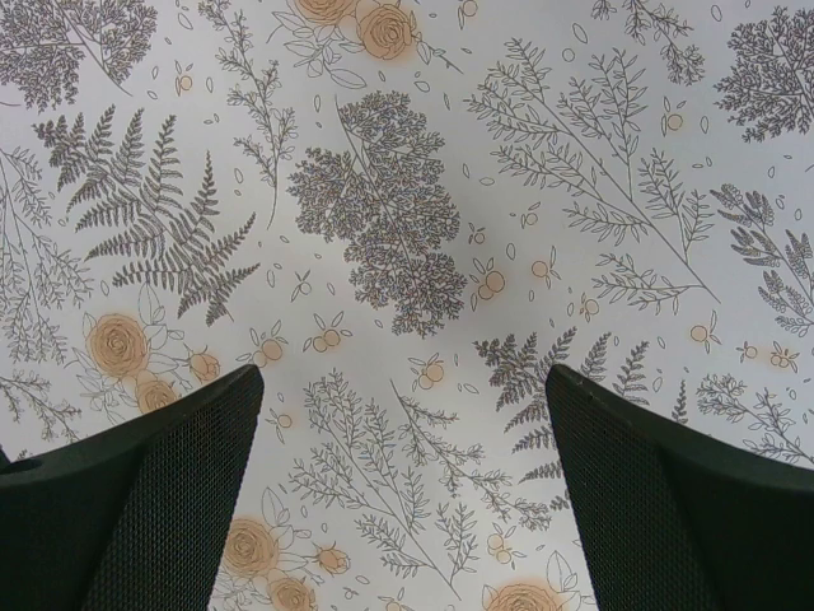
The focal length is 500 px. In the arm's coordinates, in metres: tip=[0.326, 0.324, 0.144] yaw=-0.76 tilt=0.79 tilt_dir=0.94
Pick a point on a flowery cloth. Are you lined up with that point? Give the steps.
Flowery cloth: at (405, 206)
Spot straight below the gripper: (435, 325)
Error right in the image ≈ -0.017 m
Error up in the image ≈ 0.064 m
Image right, in the arm's axes = (cos(yaw), sin(yaw)) = (cos(-0.76), sin(-0.76)) = (0.725, -0.689)
Image up, in the arm's axes = (-sin(yaw), cos(yaw)) = (0.689, 0.725)
Move = error right × image right + error up × image up = -0.017 × (0.725, -0.689) + 0.064 × (0.689, 0.725) = (0.032, 0.058) m
Goal = tip + move = (0.326, 0.324) + (0.032, 0.058) = (0.358, 0.382) m
Distance to move = √(0.032² + 0.058²) = 0.066 m
Lined up (within 0.02 m)? 0.066 ≥ 0.02, so no
